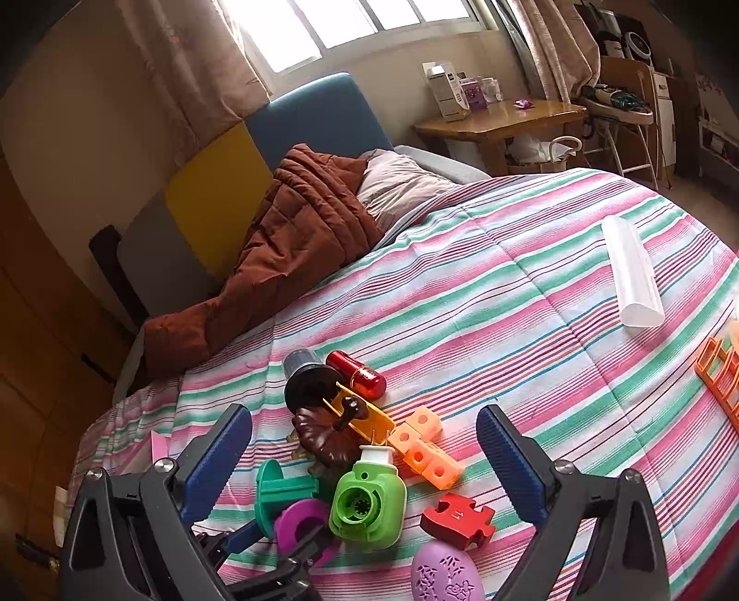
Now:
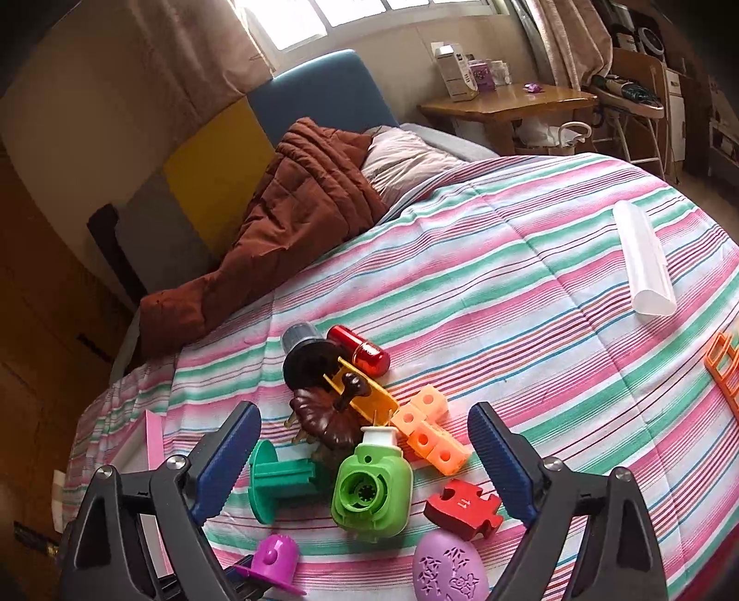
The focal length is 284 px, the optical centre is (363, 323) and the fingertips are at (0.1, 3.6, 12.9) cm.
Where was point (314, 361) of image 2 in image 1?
[314, 386]
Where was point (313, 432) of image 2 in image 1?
[311, 449]
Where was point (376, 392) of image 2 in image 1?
[374, 413]
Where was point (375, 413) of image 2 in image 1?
[373, 433]
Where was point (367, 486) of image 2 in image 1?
[363, 501]
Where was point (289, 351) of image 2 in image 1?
[290, 376]
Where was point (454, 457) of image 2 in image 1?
[447, 473]
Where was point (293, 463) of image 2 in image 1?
[297, 480]
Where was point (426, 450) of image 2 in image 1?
[421, 467]
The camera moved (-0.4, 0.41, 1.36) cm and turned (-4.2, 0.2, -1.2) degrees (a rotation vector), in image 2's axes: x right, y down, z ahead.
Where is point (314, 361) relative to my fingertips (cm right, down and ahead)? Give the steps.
In image 1: (314, 386)
Lens distortion: small
Without the rotation = (314, 386) rotated by (4.2, -0.2, 1.2) degrees = (313, 363)
Parallax in y = 363 - 361 = 2 px, too small to triangulate
Estimated depth: about 24.7 cm
Right of the camera = (x - centre x) * depth / focal length = (314 - 363) * 24.7 / 284 = -4.3 cm
Down from the camera = (y - centre y) * depth / focal length = (361 - 323) * 24.7 / 284 = 3.3 cm
From the fingertips = (right, down, depth) - fingertips = (-4.3, 3.3, 24.7) - (0.1, 3.6, 12.9) = (-4.4, -0.3, 11.8) cm
Between the fingers? no
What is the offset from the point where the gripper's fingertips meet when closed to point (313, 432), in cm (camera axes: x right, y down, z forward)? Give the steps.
In image 1: (311, 449)
Lens distortion: small
Without the rotation = (311, 449) rotated by (4.2, -0.2, 1.2) degrees = (309, 424)
Parallax in y = 424 - 432 = -8 px, too small to triangulate
Estimated depth: about 18.4 cm
Right of the camera: about -3.4 cm
Down from the camera: about 7.6 cm
From the fingertips = (right, down, depth) - fingertips = (-3.4, 7.6, 18.4) - (0.1, 3.6, 12.9) = (-3.5, 4.0, 5.5) cm
Between the fingers? no
